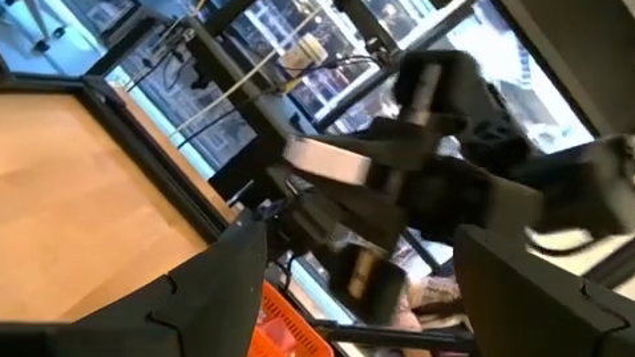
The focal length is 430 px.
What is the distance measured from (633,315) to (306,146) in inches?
8.35

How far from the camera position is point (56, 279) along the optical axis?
1.268ft

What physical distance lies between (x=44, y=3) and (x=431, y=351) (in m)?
3.284

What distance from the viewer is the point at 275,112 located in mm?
1133

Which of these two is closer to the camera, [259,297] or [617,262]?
[259,297]

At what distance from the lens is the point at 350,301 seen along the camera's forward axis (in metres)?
0.316

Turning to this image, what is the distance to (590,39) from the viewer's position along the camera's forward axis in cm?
323.7

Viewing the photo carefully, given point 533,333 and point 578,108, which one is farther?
point 578,108

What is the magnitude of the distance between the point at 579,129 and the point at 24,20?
4.069m

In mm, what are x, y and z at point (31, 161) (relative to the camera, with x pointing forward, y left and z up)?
(461, 309, 19)

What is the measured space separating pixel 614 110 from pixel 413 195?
12.429ft

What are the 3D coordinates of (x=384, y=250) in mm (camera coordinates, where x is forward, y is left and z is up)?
(291, -45, -48)

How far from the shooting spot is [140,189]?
2.018 feet

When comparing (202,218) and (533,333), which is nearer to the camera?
(533,333)

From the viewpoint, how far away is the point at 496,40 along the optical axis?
11.135 feet

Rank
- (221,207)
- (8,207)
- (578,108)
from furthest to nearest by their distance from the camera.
(578,108), (221,207), (8,207)

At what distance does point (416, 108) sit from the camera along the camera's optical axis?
30.9 centimetres

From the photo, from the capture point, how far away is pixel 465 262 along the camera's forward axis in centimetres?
9.8

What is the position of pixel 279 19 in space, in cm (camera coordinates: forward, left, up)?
(329.7, 29.4, 123.7)

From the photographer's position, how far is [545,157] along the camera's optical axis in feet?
1.092

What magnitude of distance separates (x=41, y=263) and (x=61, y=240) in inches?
1.68

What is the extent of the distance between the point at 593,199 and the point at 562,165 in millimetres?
36

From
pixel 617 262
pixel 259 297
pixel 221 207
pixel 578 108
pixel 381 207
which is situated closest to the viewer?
pixel 259 297
